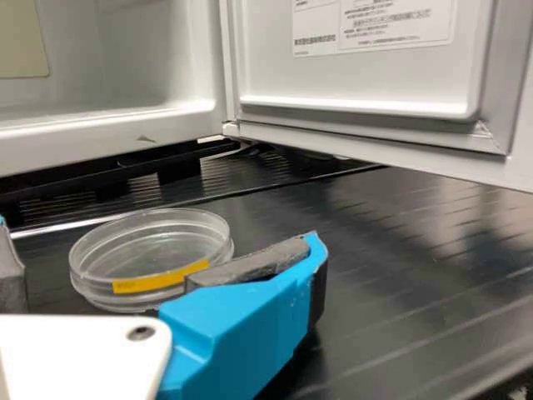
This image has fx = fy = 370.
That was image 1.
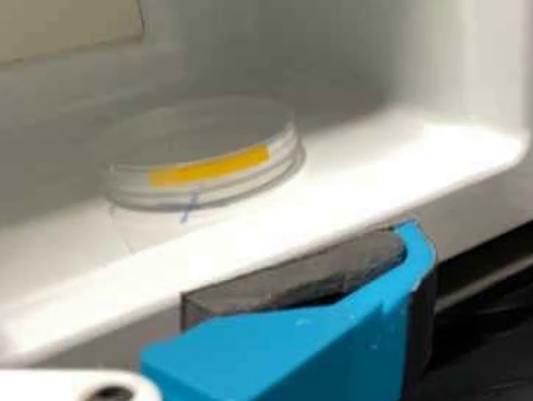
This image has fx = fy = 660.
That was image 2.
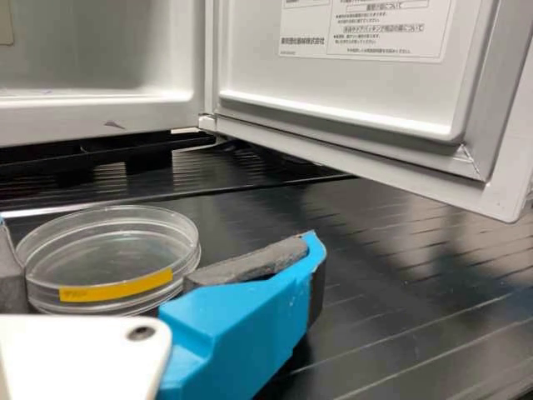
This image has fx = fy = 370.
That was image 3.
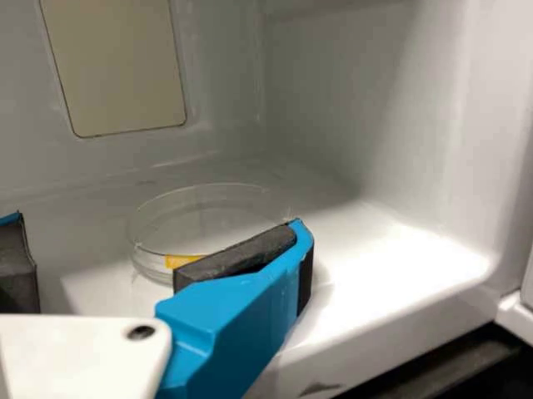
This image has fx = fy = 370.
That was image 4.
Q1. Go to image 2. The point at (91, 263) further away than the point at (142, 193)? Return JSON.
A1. {"result": false}

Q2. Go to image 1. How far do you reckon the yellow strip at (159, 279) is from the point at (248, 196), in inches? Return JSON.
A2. {"result_in": 7.0}

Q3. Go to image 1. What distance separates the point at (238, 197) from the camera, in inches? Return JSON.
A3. {"result_in": 13.8}

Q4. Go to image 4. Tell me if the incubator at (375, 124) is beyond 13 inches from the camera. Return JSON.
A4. {"result": false}

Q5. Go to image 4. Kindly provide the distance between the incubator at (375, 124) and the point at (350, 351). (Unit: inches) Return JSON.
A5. {"result_in": 5.5}

